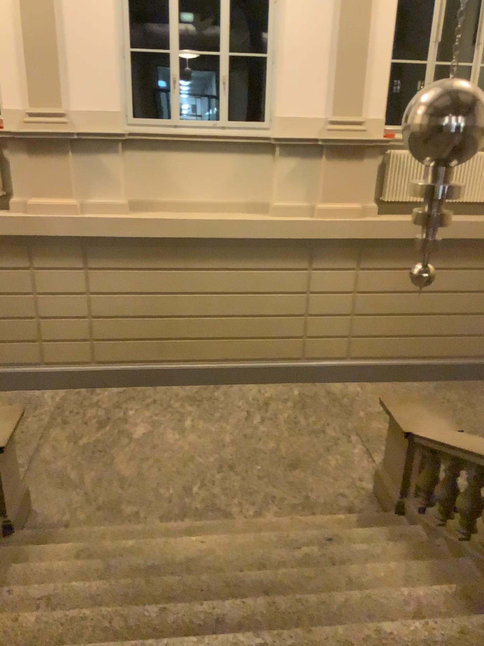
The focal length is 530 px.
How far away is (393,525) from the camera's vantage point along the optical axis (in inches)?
162

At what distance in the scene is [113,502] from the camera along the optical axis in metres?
4.70

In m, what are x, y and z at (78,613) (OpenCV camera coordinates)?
(-0.86, 1.58, 2.83)

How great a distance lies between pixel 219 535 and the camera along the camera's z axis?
12.9ft

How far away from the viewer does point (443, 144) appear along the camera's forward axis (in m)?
3.64

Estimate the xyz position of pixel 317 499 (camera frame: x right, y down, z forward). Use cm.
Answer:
(68, 164, 476)

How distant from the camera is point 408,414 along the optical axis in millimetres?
4363

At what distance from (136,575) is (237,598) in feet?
2.29

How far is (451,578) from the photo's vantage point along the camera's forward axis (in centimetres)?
319

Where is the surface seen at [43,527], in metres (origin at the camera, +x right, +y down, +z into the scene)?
(-1.53, 1.64, 4.13)

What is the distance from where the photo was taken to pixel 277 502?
469 cm

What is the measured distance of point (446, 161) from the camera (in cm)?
380

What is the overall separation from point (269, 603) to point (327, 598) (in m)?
0.32

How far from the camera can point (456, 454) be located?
3.71 m
